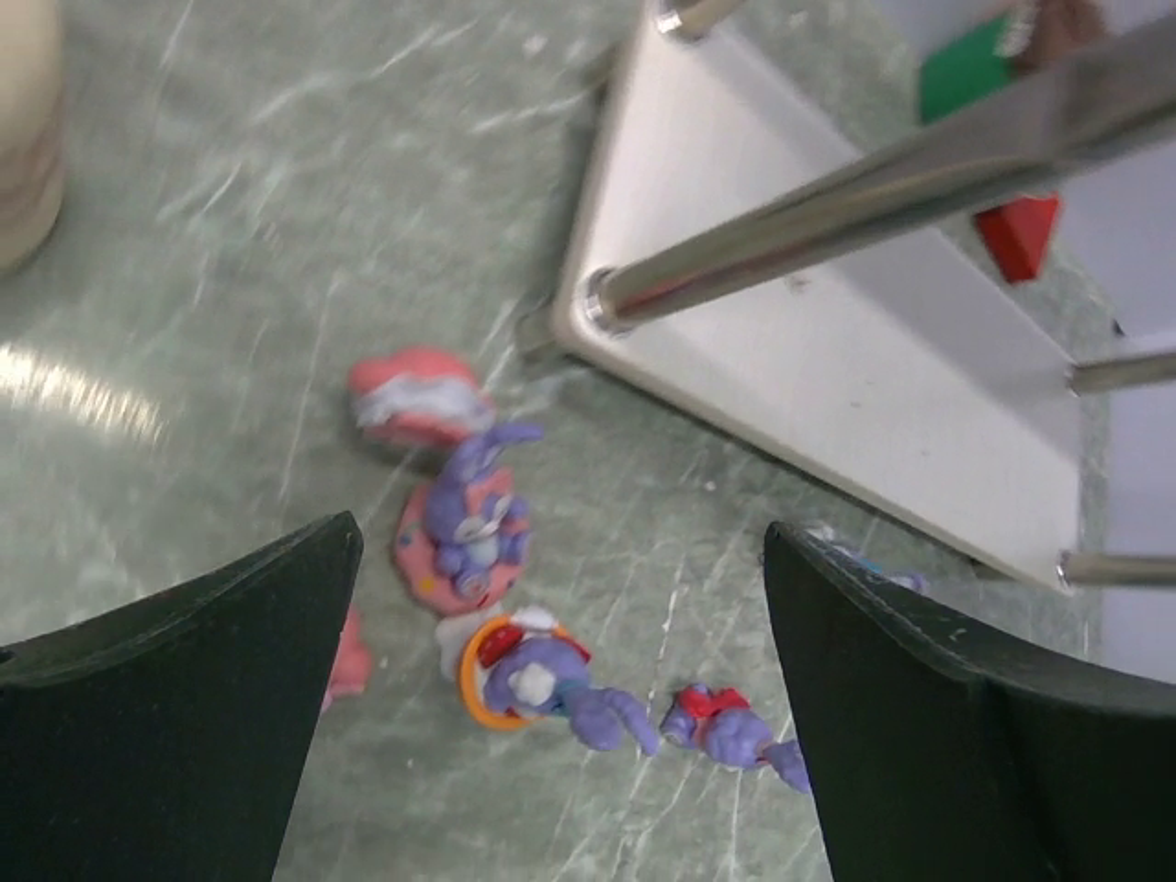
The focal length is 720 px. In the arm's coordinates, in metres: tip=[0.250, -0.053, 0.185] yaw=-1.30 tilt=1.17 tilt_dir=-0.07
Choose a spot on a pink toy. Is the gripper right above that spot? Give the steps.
Pink toy: pixel (418, 395)
Spot straight below the gripper: (307, 545)
Offset right in the image ≈ 0.018 m
Offset up in the image ≈ 0.053 m
Image right, in the arm's axes = (cos(yaw), sin(yaw)) = (cos(-1.30), sin(-1.30)) = (0.267, -0.964)
Image up, in the arm's axes = (-sin(yaw), cos(yaw)) = (0.964, 0.267)
Move = offset right × image right + offset up × image up = 0.018 × (0.267, -0.964) + 0.053 × (0.964, 0.267) = (0.056, -0.003) m
Goal = tip + move = (0.250, -0.053) + (0.056, -0.003) = (0.306, -0.056) m
Length of the move = √(0.056² + (-0.003)²) = 0.056 m
Lined up (within 0.02 m)? 0.056 ≥ 0.02, so no
